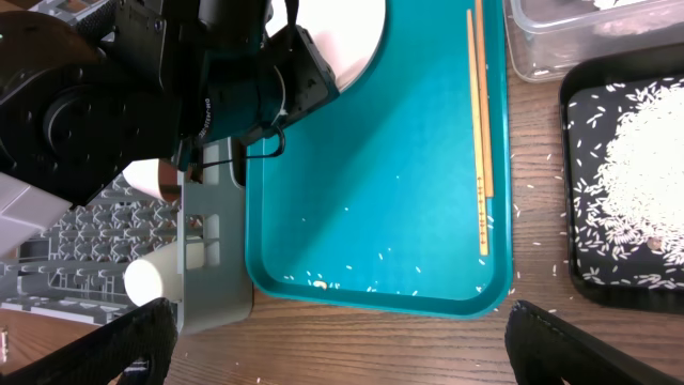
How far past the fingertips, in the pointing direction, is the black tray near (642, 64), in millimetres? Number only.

211

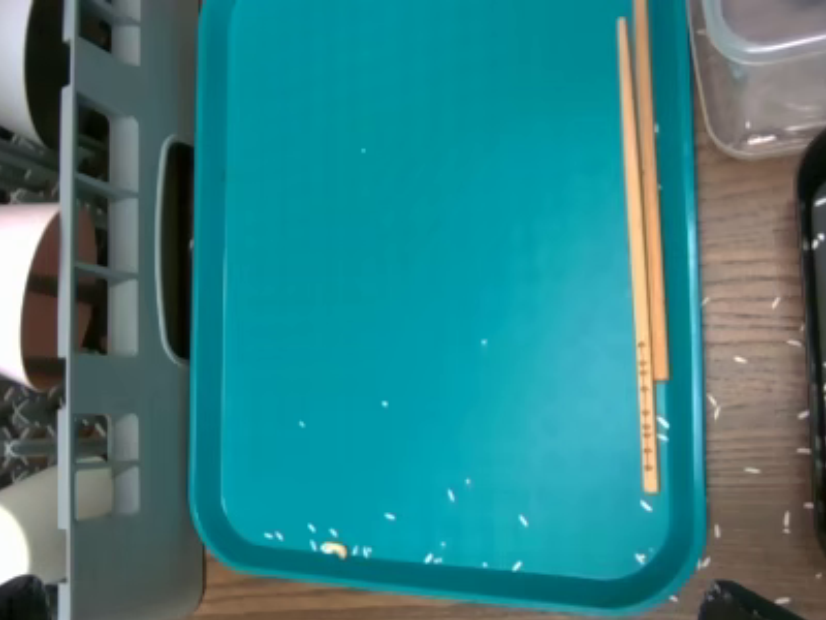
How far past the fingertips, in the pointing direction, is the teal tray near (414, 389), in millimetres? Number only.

273

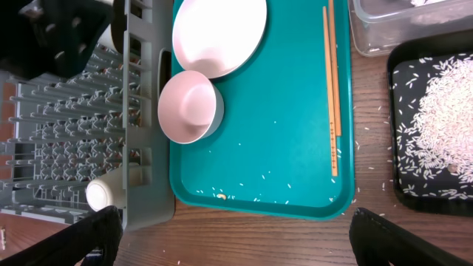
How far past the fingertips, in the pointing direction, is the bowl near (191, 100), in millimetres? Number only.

338

